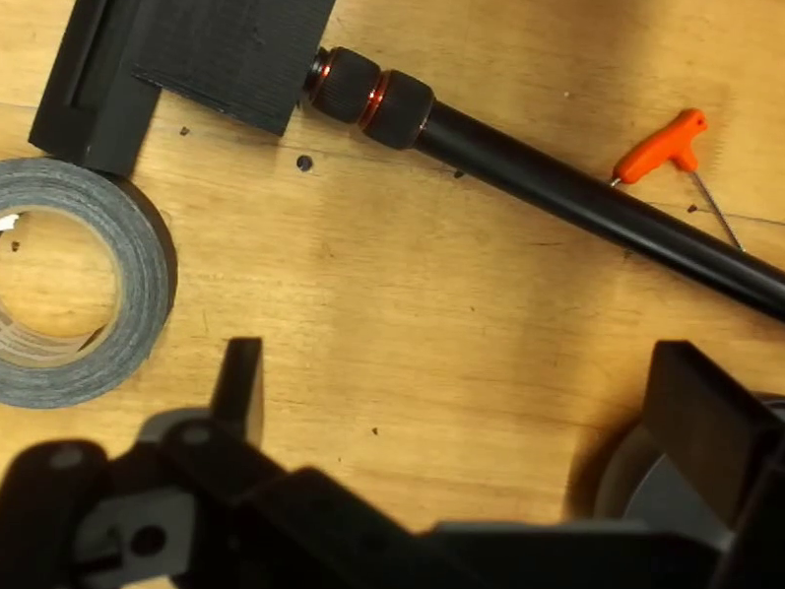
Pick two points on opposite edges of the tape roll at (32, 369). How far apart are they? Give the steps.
Actual size ~ 12.5 cm
Opposite edges: (2, 402), (73, 165)
Size in the image = sqrt((73 - 2)**2 + (402 - 165)**2) = 247 px
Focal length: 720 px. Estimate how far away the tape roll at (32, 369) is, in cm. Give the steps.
Distance = focal length * actual size / size in the image = 720 * 12.5 / 247 = 36.4 cm
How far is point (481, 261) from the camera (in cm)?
42.9
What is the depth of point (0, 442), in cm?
41.9
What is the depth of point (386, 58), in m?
0.404
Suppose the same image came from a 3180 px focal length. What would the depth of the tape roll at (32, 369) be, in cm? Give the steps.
Distance = focal length * actual size / size in the image = 3180 * 12.5 / 247 = 160.9 cm
